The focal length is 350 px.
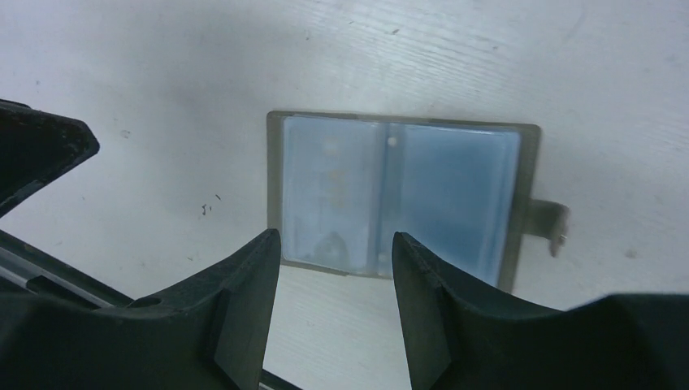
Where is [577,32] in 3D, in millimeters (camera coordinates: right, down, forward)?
(119, -81, 176)

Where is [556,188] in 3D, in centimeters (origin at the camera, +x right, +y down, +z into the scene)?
(11.9, -0.3, 19.5)

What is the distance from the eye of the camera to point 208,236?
265 millimetres

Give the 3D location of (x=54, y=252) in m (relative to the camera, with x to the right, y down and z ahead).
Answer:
(-0.260, 0.052, 0.315)

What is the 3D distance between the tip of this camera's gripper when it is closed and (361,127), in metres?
0.086

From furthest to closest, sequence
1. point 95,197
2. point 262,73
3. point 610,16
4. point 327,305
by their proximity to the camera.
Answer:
point 95,197 → point 327,305 → point 262,73 → point 610,16

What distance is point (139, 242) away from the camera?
285 mm

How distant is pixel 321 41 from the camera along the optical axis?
210mm

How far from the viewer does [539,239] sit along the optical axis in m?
0.203

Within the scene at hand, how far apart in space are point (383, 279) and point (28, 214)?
12.58 inches

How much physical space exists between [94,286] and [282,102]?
0.246 metres

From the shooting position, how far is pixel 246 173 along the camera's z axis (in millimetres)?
244

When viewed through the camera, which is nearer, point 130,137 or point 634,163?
point 634,163

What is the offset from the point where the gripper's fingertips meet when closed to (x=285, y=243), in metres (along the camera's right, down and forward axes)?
(-0.036, 0.016, 0.097)

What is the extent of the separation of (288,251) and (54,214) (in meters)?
0.220

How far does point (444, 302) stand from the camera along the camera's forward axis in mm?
77

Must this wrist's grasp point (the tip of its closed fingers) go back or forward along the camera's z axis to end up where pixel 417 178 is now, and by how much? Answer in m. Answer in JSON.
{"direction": "forward", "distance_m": 0.060}

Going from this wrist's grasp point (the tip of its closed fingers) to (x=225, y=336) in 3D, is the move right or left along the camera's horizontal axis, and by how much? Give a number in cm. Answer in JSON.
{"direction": "left", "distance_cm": 2.3}

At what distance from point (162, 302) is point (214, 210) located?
7.64 inches

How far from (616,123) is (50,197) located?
412 millimetres

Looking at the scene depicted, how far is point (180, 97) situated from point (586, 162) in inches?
10.02

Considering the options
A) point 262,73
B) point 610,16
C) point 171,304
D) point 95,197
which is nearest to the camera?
point 171,304

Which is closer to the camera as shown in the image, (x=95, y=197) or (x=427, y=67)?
(x=427, y=67)

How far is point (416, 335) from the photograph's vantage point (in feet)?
0.336

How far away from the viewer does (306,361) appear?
0.880ft

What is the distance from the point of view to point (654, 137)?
17.7 centimetres

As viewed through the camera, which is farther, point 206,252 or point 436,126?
point 206,252
